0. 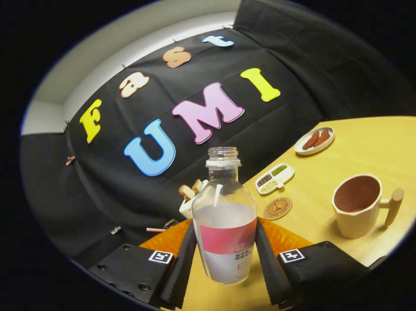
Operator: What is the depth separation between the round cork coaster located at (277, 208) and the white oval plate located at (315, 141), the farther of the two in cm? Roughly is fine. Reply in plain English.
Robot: The white oval plate located at (315, 141) sits 17 centimetres further back.
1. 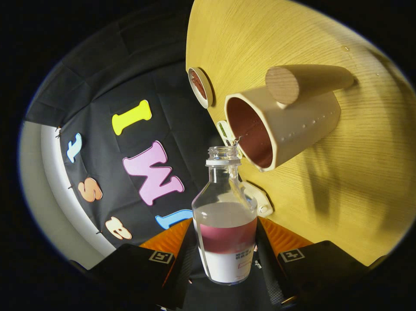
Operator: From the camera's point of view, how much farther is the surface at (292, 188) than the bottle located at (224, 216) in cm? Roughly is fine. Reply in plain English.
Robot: It's 18 centimetres farther away.
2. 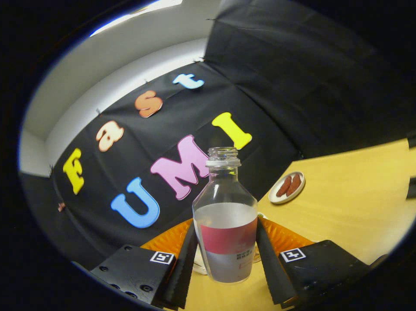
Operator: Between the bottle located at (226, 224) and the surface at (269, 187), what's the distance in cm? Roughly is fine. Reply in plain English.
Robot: Estimated: 85 centimetres.
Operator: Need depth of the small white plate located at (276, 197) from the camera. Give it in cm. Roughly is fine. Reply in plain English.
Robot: I'd estimate 58 centimetres.
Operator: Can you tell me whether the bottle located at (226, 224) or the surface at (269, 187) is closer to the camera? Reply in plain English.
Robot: The bottle located at (226, 224) is closest.
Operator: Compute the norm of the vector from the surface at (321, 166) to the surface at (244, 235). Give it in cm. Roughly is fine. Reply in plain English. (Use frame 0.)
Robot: Roughly 43 centimetres.
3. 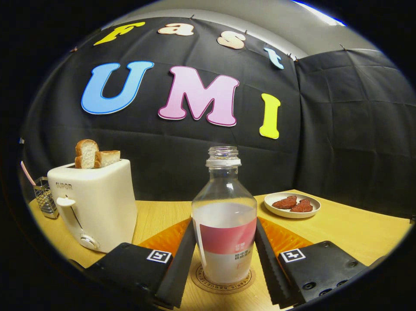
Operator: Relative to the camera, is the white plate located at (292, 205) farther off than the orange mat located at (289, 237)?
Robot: Yes.
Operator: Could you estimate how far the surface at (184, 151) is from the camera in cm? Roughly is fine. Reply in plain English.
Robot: Roughly 53 centimetres.
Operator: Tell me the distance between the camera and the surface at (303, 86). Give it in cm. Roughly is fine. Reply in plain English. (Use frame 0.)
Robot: About 77 centimetres from the camera.
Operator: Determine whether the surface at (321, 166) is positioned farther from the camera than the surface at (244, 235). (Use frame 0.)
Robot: Yes.
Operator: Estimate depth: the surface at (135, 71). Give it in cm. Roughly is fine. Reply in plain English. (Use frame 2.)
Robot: Approximately 112 centimetres.
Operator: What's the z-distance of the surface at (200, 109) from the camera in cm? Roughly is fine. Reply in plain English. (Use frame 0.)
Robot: Around 77 centimetres.
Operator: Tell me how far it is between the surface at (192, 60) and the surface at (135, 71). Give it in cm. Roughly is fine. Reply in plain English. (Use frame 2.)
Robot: Approximately 64 centimetres.
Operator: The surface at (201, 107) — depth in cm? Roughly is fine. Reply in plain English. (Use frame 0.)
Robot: Maybe 77 centimetres.
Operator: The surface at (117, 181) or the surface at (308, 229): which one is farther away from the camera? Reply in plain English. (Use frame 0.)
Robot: The more distant is the surface at (117, 181).
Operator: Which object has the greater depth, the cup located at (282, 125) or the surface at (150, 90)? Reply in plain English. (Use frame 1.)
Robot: The surface at (150, 90) lies farther out.
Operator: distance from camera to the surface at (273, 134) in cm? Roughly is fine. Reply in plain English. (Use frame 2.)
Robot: Maybe 97 centimetres.
